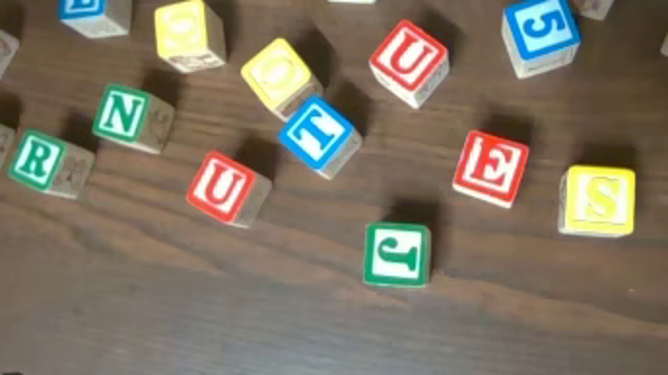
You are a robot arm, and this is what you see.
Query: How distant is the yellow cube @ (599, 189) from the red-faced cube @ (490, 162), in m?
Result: Looks like 0.051 m.
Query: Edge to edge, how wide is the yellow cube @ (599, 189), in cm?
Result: roughly 3.3 cm
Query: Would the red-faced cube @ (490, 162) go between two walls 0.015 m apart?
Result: no
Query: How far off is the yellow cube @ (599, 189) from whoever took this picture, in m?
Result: Its depth is about 0.293 m.
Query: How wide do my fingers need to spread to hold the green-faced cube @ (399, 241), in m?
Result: 0.031 m
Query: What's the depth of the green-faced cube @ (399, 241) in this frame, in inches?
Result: Close to 12.2 in.
